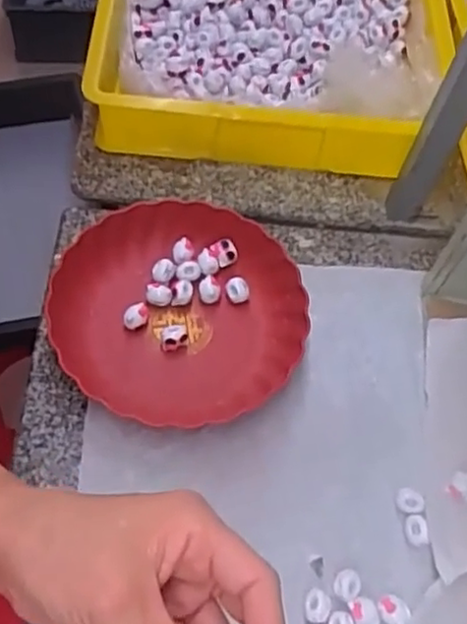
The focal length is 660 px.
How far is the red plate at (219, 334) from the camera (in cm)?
66.4
